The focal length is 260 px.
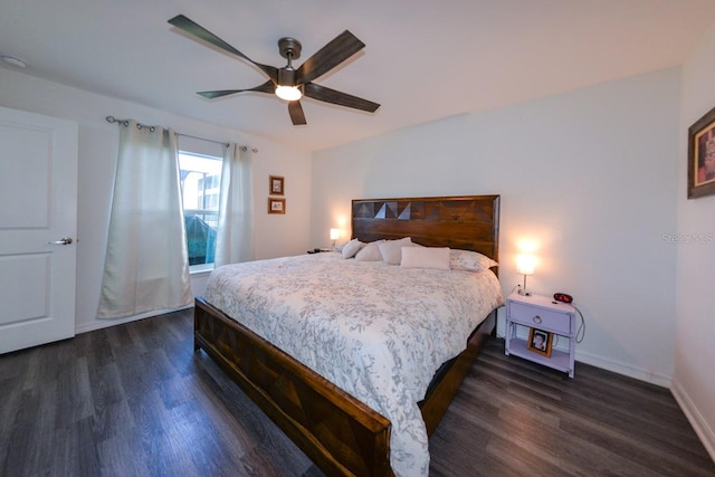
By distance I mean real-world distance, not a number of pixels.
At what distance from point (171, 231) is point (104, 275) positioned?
2.60ft

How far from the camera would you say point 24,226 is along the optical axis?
7.84 feet

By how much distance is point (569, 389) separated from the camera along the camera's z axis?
2.02 meters

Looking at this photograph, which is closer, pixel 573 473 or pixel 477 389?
pixel 573 473

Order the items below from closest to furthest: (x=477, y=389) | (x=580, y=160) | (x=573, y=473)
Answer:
(x=573, y=473), (x=477, y=389), (x=580, y=160)

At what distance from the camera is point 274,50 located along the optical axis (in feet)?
6.56

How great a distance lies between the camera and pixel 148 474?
1.31 meters

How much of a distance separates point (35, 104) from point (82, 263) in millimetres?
1591

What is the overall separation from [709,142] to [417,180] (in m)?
2.35

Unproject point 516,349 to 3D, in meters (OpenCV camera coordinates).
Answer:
(1.52, 1.06, 2.48)

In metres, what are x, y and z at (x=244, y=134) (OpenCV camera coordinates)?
(-1.73, -1.58, 3.96)

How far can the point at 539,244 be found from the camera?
2.63 meters

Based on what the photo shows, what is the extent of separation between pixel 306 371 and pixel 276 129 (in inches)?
135

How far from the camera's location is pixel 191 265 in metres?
3.85

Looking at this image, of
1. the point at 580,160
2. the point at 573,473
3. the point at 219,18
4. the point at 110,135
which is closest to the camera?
the point at 573,473

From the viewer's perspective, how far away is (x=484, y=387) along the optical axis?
2.03m

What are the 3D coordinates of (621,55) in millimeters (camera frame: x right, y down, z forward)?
(1962, -1361, 1928)

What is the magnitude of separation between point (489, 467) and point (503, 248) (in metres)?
2.05

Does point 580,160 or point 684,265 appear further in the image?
point 580,160

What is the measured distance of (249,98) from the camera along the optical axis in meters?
2.83

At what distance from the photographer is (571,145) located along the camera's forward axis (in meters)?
2.44

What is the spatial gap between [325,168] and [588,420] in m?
4.42

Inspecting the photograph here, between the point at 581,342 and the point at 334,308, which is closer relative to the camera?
the point at 334,308
